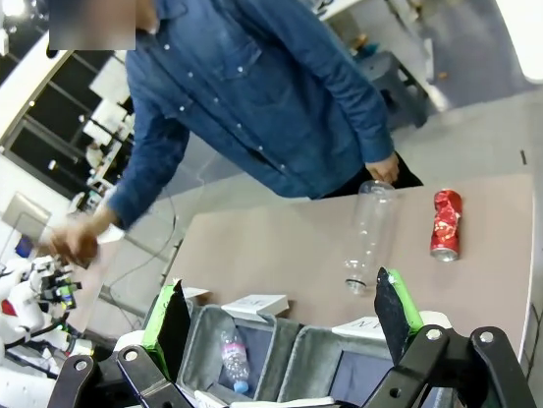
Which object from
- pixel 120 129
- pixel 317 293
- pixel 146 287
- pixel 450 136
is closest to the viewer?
pixel 317 293

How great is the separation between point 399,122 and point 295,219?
59.90 inches

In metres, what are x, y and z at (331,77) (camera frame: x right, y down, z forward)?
(0.125, -0.263, 0.708)

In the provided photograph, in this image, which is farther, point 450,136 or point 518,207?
point 450,136

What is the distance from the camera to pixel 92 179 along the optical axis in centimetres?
494.5

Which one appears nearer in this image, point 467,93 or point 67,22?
point 67,22

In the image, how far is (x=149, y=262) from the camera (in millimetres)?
3226

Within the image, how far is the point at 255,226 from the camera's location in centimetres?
107.9

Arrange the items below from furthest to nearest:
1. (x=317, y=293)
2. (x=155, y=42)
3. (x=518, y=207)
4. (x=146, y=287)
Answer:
(x=146, y=287)
(x=317, y=293)
(x=155, y=42)
(x=518, y=207)

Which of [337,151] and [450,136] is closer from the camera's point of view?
[337,151]

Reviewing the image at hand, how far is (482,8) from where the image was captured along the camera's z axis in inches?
83.50

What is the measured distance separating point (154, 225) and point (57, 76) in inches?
151.21

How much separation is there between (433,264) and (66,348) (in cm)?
196.3

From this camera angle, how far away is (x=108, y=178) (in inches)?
197.68

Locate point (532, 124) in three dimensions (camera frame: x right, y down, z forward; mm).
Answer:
(1356, -409, 1478)

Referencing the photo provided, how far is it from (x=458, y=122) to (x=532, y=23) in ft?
4.138

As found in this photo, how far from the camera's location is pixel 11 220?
466.4 centimetres

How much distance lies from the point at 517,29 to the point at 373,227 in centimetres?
66.2

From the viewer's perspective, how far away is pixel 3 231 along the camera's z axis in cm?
451.8

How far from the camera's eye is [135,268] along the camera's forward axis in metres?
3.319

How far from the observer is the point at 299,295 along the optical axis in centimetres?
80.7

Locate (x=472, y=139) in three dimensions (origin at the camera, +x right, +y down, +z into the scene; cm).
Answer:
(110.5, -35.3, 173.2)

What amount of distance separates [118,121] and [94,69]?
187.9 cm
